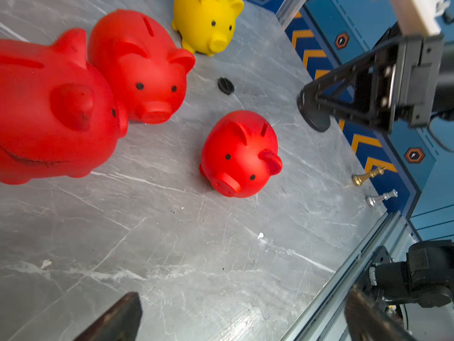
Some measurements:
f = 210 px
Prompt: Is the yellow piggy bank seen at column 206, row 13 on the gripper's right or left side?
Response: left

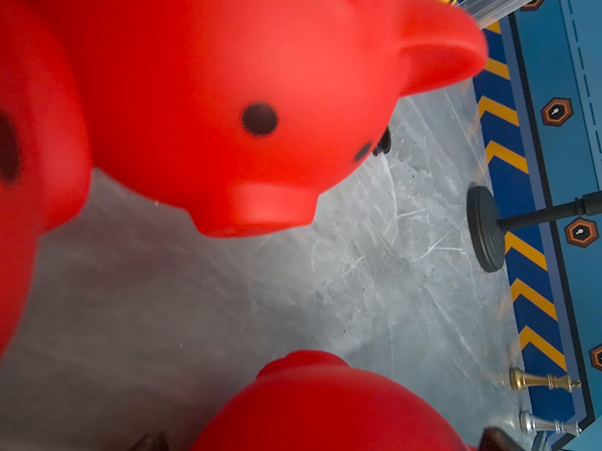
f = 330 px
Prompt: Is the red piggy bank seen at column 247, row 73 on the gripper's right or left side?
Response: left

